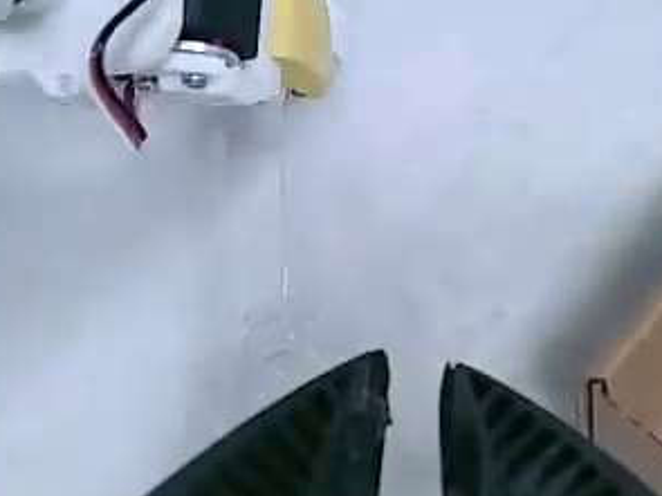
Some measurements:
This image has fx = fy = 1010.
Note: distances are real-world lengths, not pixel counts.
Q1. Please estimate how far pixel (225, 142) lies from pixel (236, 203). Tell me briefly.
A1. As the crow flies, pixel (225, 142) to pixel (236, 203) is 3 cm.

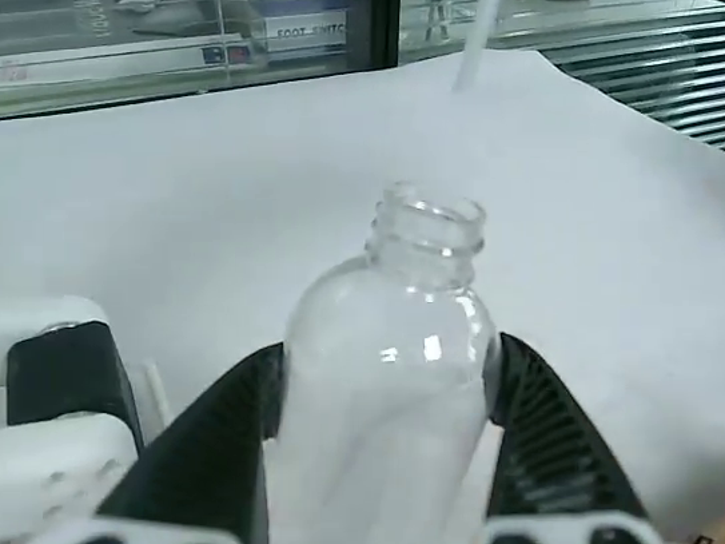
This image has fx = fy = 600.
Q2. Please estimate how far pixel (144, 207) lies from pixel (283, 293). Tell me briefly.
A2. As the crow flies, pixel (144, 207) to pixel (283, 293) is 15 cm.

